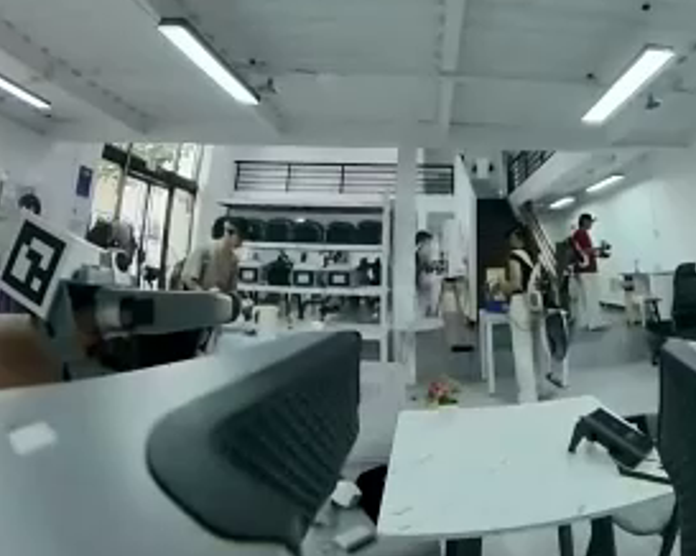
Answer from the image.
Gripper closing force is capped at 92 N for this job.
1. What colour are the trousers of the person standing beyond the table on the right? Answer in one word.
White
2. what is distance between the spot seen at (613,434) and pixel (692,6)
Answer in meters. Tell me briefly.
Somewhere around 2.60m.
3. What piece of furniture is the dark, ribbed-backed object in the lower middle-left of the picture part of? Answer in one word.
Chair
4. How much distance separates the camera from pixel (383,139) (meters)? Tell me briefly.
Looks like 4.32m.
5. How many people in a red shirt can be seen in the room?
Just one
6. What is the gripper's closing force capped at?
92 N
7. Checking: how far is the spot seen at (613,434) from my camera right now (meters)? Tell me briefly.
0.83m.
